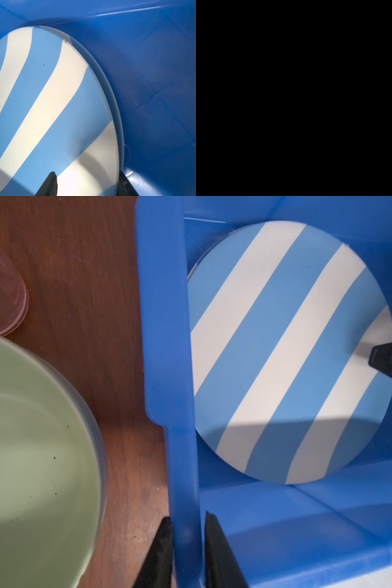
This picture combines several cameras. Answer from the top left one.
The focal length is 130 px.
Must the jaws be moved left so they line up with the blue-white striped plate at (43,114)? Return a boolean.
True

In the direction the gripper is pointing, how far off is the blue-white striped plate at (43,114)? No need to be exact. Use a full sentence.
Along the gripper's pointing direction, the blue-white striped plate at (43,114) lies ahead of the fingertips by 2 inches.

